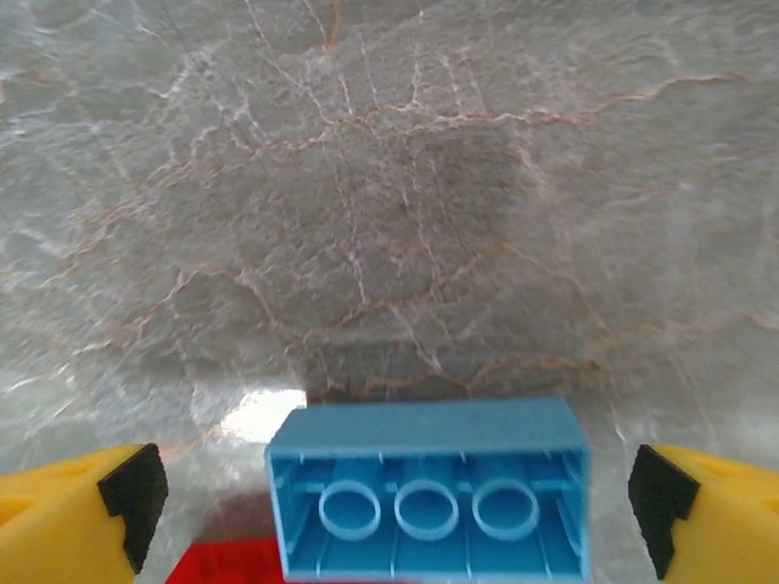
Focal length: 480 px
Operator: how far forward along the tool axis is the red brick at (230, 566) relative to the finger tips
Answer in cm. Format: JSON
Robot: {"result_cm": 1.0}
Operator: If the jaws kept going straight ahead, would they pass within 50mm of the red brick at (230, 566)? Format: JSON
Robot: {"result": false}
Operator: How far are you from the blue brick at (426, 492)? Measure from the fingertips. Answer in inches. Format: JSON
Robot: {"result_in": 0.5}
